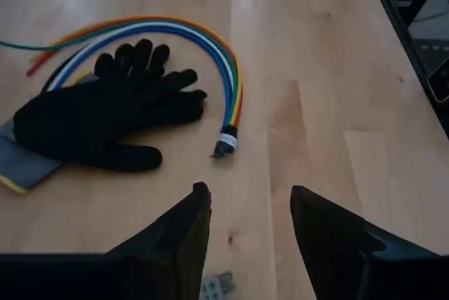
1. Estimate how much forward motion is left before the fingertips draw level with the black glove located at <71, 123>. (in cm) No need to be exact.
15
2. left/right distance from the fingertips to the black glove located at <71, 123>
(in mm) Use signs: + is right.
-156
